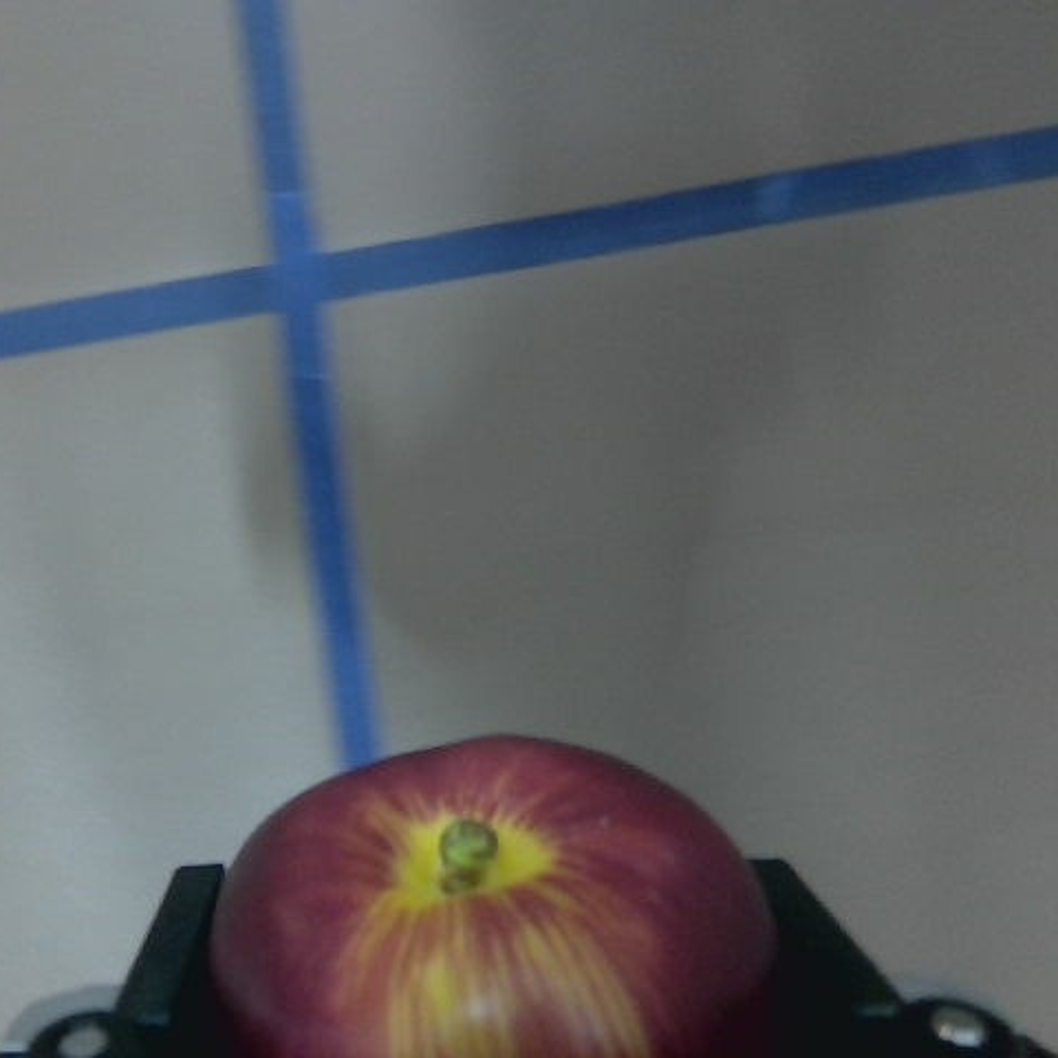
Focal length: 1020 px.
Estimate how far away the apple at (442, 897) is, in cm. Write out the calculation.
Actual size ~ 7.1 cm
Edges: (219, 897), (761, 897)
Apparent size = 761 - 219 = 542 px
Distance = focal length * actual size / apparent size = 1020 * 7.1 / 542 = 13.4 cm
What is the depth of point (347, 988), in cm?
12.1
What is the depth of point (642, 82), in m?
0.206
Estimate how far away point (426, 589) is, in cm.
23.5
